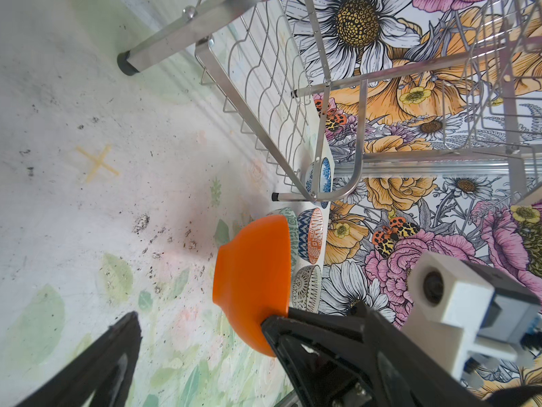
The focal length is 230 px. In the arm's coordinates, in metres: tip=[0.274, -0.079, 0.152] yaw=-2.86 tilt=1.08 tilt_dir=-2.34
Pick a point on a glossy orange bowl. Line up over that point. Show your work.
Glossy orange bowl: pixel (251, 291)
Spot straight below the gripper: (83, 268)
Gap right in the picture ≈ 0.062 m
Gap up in the picture ≈ -0.016 m
Picture right, in the arm's axes = (cos(yaw), sin(yaw)) = (cos(-2.86), sin(-2.86)) = (-0.961, -0.278)
Picture up, in the arm's axes = (-sin(yaw), cos(yaw)) = (0.278, -0.961)
Move = gap right * picture right + gap up * picture up = 0.062 * (-0.961, -0.278) + (-0.016) * (0.278, -0.961) = (-0.064, -0.002) m
New position = tip + move = (0.274, -0.079) + (-0.064, -0.002) = (0.210, -0.081) m
Length of the move = sqrt((-0.064)^2 + (-0.002)^2) = 0.064 m
Already lined up (within 0.02 m)? 0.064 >= 0.02, so no
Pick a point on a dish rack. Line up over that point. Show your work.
Dish rack: pixel (260, 75)
Spot straight below the gripper: (83, 268)
Gap right in the picture ≈ 0.257 m
Gap up in the picture ≈ 0.235 m
Picture right, in the arm's axes = (cos(yaw), sin(yaw)) = (cos(-2.86), sin(-2.86)) = (-0.961, -0.278)
Picture up, in the arm's axes = (-sin(yaw), cos(yaw)) = (0.278, -0.961)
Move = gap right * picture right + gap up * picture up = 0.257 * (-0.961, -0.278) + 0.235 * (0.278, -0.961) = (-0.182, -0.297) m
New position = tip + move = (0.274, -0.079) + (-0.182, -0.297) = (0.092, -0.376) m
Length of the move = sqrt((-0.182)^2 + (-0.297)^2) = 0.348 m
Already lined up (within 0.02 m)? 0.348 >= 0.02, so no
